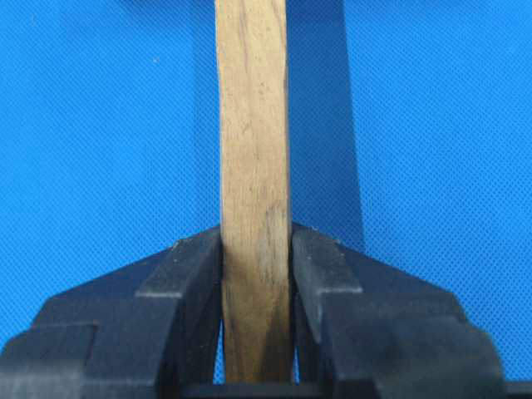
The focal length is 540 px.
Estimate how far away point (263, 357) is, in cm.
12.9
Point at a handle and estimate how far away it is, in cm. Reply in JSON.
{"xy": [253, 150], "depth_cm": 13.1}
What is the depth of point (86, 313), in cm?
7.9
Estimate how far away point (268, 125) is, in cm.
13.1
